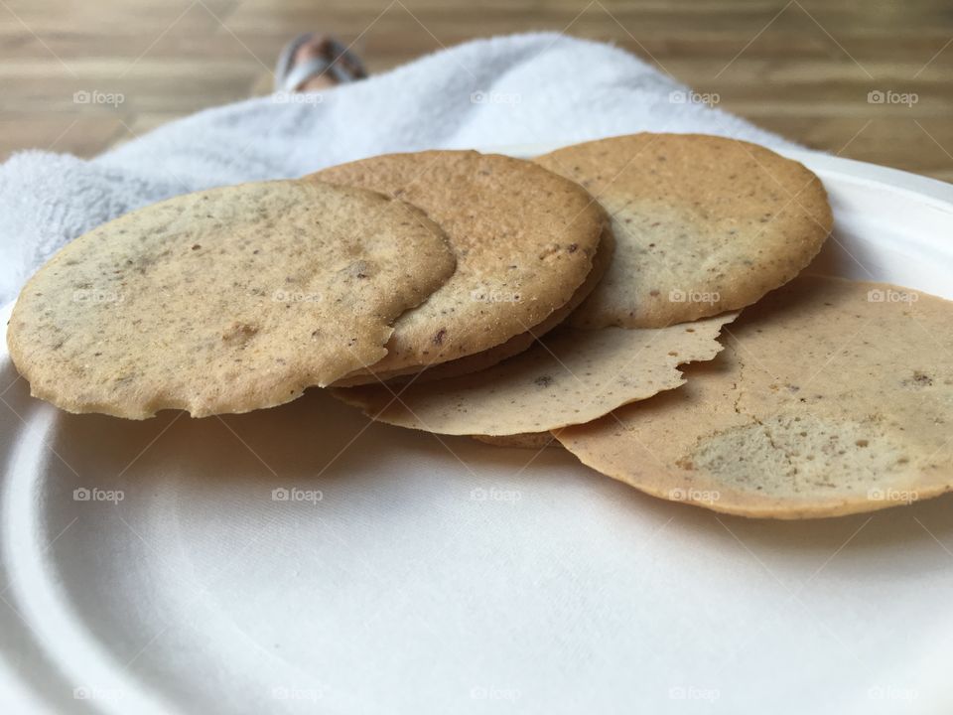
Relative to the camera, the spot at (x=90, y=337) sits at a depth of 232 millimetres.
The camera's distance to the pale beige flatbread at (x=225, y=300) comes out to 237 millimetres.
The depth of the spot at (x=823, y=320) is 249 millimetres.
The camera depth at the spot at (x=702, y=449) is 224 millimetres.
The camera depth at the spot at (x=746, y=236) is 256 millimetres.
The 3D distance between the spot at (x=702, y=449) and the pale beige flatbread at (x=225, y=300) comes to 79 millimetres.
The Euclidean distance from the spot at (x=746, y=236) to the spot at (x=823, y=320) measures 20 millimetres.
